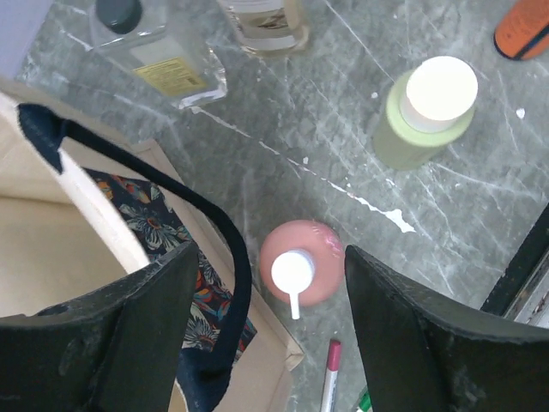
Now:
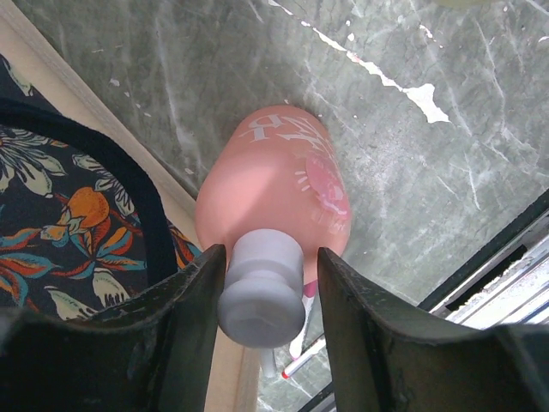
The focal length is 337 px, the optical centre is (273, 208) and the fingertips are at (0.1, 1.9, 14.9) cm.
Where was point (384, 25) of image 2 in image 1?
[366, 179]
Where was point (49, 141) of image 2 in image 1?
[177, 233]
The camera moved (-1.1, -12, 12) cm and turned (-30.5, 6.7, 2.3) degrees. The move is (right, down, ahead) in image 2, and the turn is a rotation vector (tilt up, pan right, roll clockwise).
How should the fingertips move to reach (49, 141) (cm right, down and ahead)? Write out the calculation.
In image 1: (177, 233)
Lens distortion: small
With the camera's turn undone = (177, 233) rotated by (30.5, -6.7, -2.3) degrees = (116, 44)
Disparity in y = 44 - 141 = -97 px
Pixels from centre = 44 - 208 = -164 px
Depth = (focal length * move down - pixels from centre * move ahead) / disparity = (337 * (-12) - (-164) * 12) / (-97) = (-4044 - (-1968)) / (-97) = -2076 / (-97) = 21.4 cm
Right of the camera ≈ -14.5 cm
Down from the camera ≈ -4.3 cm
Offset = (right, down, depth) - fingertips = (-14.5, -4.3, 21.4) - (0.1, 1.9, 14.9) = (-14.6, -6.2, 6.5) cm
Between the fingers? no
